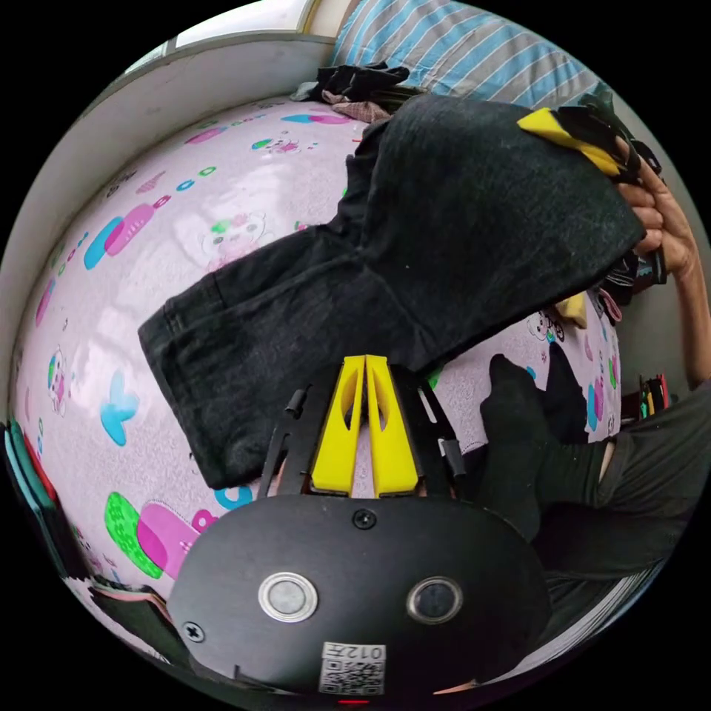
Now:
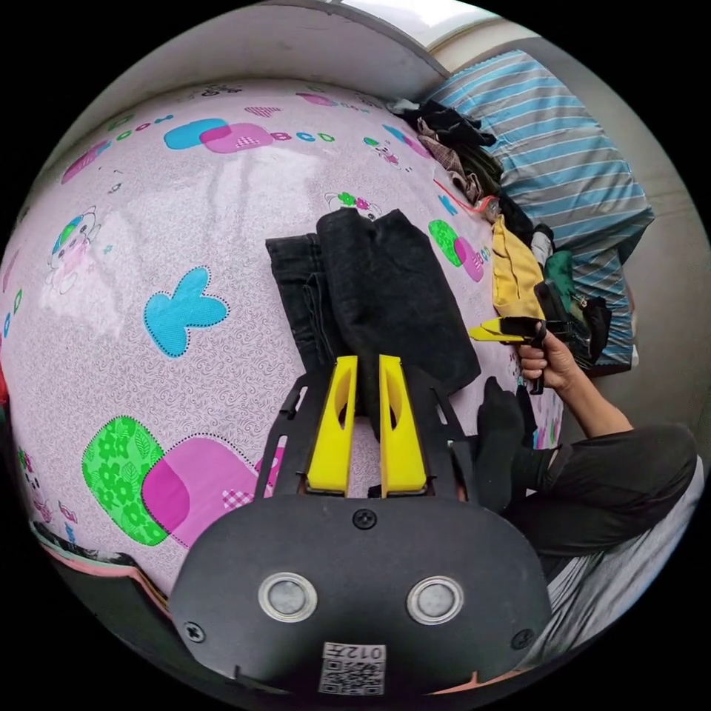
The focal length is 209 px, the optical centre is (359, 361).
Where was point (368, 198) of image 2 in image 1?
[251, 204]
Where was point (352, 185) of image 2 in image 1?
[232, 203]
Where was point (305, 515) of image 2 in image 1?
on the gripper
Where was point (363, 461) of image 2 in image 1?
hidden
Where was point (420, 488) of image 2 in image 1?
on the gripper
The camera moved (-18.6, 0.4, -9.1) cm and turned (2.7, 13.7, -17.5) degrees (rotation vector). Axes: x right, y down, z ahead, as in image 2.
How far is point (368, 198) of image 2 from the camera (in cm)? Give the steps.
Same point in image 1: (251, 204)
Lens distortion: too large to triangulate
Depth ≈ 35.0 cm
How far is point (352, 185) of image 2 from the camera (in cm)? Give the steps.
Same point in image 1: (232, 203)
Lens distortion: too large to triangulate
Depth ≈ 33.6 cm
